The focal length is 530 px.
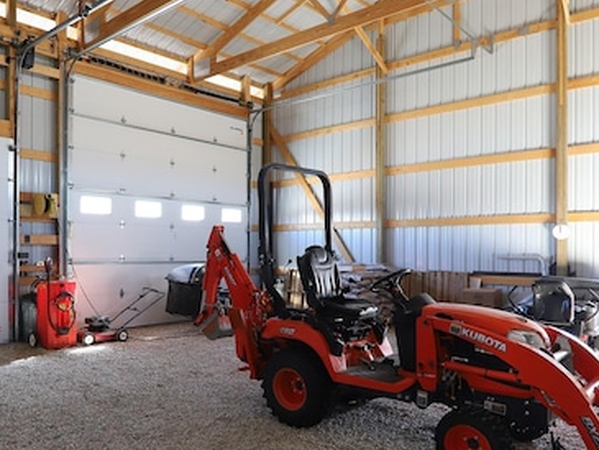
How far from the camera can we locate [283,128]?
39.6 feet

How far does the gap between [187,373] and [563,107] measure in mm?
6884

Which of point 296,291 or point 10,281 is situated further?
point 296,291

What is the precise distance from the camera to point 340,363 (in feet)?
13.2

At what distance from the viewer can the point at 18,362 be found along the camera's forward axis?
6122 mm

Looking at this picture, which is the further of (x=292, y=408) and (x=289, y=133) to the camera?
(x=289, y=133)

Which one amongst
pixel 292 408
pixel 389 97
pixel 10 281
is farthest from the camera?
pixel 389 97

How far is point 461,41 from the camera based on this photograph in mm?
9804

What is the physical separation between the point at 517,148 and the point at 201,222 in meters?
5.72

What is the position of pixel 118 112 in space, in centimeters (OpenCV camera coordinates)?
(-318, -197, 911)

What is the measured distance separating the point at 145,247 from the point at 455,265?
18.0 ft

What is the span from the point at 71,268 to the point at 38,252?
58cm

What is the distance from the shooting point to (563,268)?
8.65 metres

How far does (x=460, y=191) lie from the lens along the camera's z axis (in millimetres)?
9724

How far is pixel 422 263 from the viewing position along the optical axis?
10.0 m

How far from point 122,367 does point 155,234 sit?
3874mm

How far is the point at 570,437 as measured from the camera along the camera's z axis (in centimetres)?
422

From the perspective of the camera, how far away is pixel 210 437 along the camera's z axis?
150 inches

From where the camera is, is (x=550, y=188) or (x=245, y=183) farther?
(x=245, y=183)

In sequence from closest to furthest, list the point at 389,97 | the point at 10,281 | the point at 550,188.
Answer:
1. the point at 10,281
2. the point at 550,188
3. the point at 389,97

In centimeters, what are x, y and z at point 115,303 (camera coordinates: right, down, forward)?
(-320, 135, 886)

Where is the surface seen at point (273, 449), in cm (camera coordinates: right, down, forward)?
(-19, 157, 366)

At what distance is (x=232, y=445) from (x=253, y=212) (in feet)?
27.3
